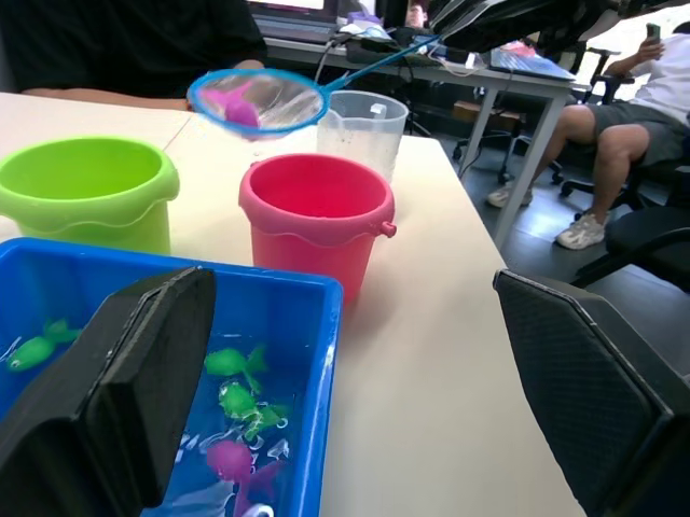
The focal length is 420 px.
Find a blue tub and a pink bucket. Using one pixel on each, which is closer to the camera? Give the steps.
Blue tub: at (51, 280), depth ≈ 23.6 cm
Pink bucket: at (319, 204), depth ≈ 35.1 cm
Depths: 23.6 < 35.1
Answer: blue tub
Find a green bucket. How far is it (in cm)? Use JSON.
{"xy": [51, 187], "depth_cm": 30.7}
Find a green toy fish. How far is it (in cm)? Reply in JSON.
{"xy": [37, 349], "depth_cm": 23.0}
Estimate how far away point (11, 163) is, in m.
0.280
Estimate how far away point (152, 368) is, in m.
0.062
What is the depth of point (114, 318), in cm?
6.5
